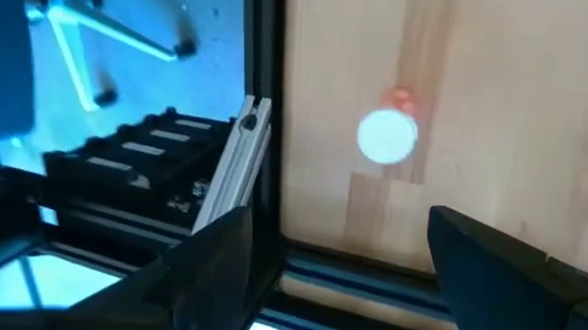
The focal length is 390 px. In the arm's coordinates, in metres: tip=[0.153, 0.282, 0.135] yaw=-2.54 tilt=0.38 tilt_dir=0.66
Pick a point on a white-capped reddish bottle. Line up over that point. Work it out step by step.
White-capped reddish bottle: pixel (387, 133)
Spot straight below the gripper: (398, 133)
Error right in the image ≈ -0.005 m
Error up in the image ≈ 0.000 m
Image right, in the arm's axes = (cos(yaw), sin(yaw)) = (cos(-2.54), sin(-2.54)) = (-0.824, -0.566)
Image up, in the arm's axes = (-sin(yaw), cos(yaw)) = (0.566, -0.824)
Move = error right × image right + error up × image up = -0.005 × (-0.824, -0.566) + 0.000 × (0.566, -0.824) = (0.004, 0.003) m
Target = tip + move = (0.153, 0.282) + (0.004, 0.003) = (0.157, 0.285) m
Length of the move = √(0.004² + 0.003²) = 0.005 m
Lined up to begin with (within 0.02 m)? 0.005 < 0.02, so yes
